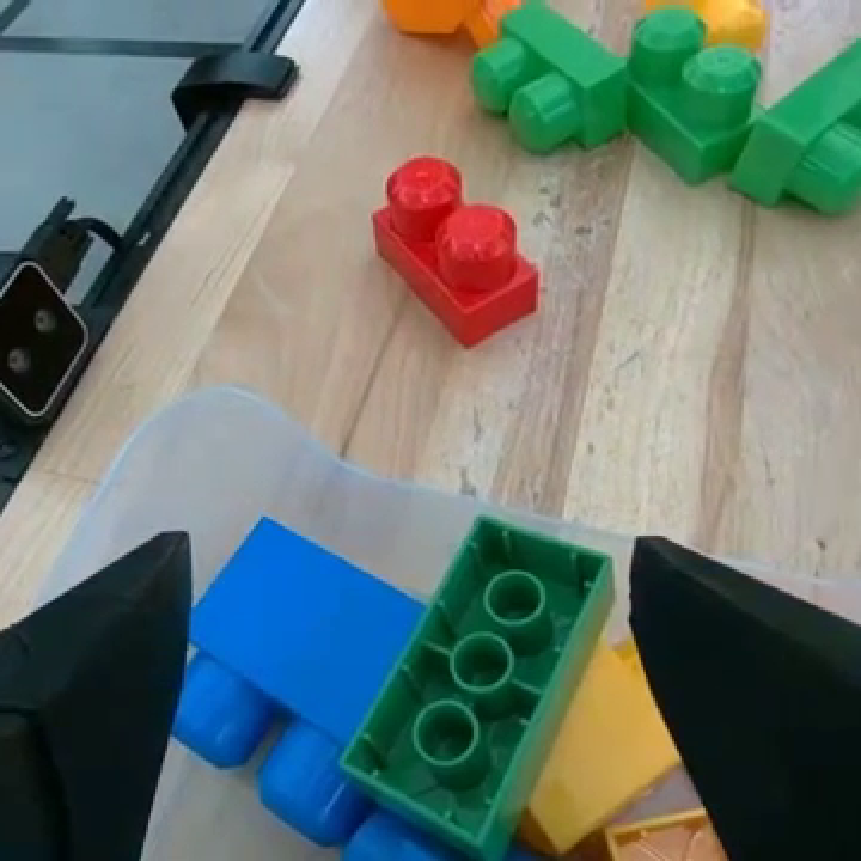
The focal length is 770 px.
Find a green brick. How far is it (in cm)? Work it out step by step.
Location: (548, 80)
Opposite edges: (497, 43), (613, 135)
Size in the image = √((613 - 497)² + (135 - 43)²) = 148 px
Real size ≈ 6.1 cm
Depth = focal length · real size / size in the image = 770 · 6.1 / 148 = 31.7 cm
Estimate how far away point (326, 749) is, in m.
0.17
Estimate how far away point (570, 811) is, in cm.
15.7
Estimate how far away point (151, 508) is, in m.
0.26
